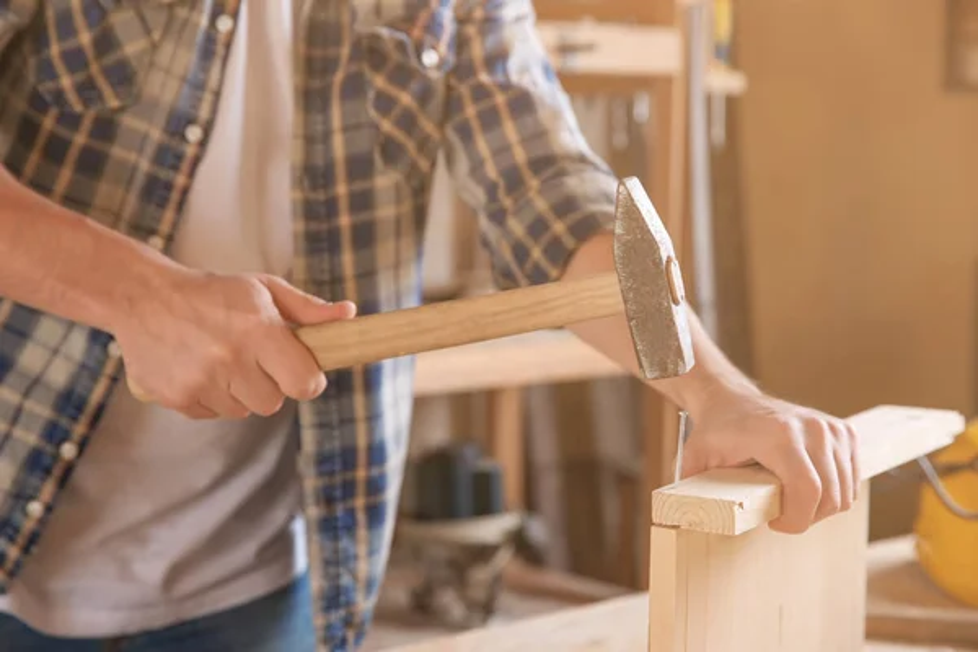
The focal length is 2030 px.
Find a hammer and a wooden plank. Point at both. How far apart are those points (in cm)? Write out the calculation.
Hammer: at (541, 305), depth ≈ 110.4 cm
Wooden plank: at (760, 484), depth ≈ 110.5 cm
Difference in the image plane ≈ 15.4 cm
Depth difference = 110.5 − 110.4 = 0.1 cm
Distance = √(difference in the image plane² + depth difference²) = √(15.4² + 0.1²) = 15.4 cm
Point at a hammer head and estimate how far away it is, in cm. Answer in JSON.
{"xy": [651, 286], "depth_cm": 106.7}
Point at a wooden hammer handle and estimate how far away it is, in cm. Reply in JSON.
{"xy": [462, 321], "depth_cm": 112.0}
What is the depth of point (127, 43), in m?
1.273
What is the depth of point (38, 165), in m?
1.254
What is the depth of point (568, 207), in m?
1.268
